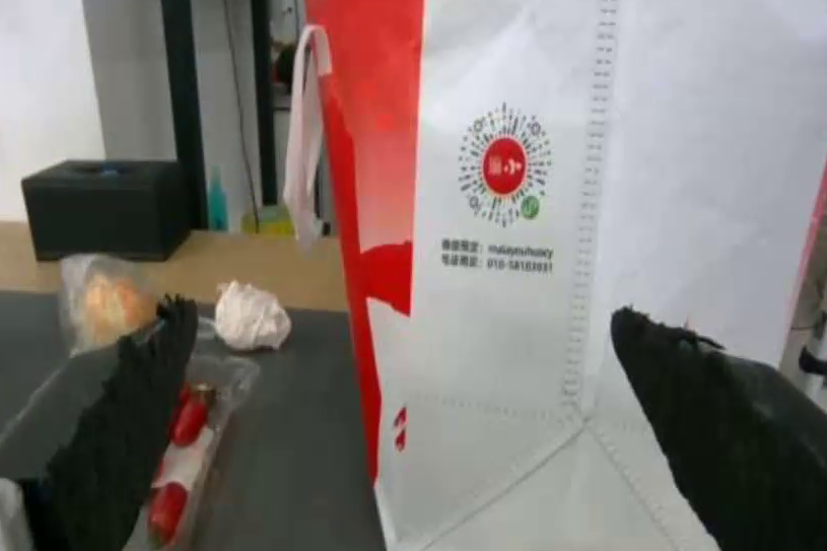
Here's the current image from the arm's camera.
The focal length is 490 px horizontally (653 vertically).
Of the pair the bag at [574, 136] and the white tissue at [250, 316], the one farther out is the white tissue.
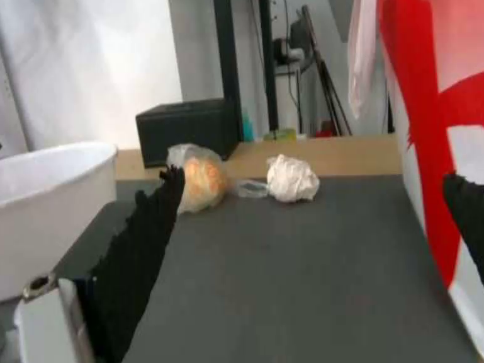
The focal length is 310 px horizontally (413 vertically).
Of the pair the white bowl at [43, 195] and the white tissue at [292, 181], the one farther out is the white tissue.
